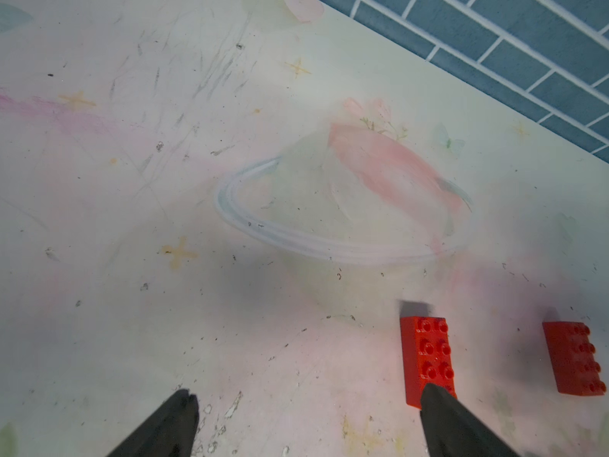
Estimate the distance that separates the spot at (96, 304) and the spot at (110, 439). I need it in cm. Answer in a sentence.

It comes to 7.4cm.

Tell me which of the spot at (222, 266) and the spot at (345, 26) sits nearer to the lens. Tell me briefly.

Should be the spot at (222, 266).

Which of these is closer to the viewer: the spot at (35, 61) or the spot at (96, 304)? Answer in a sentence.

That's the spot at (96, 304).

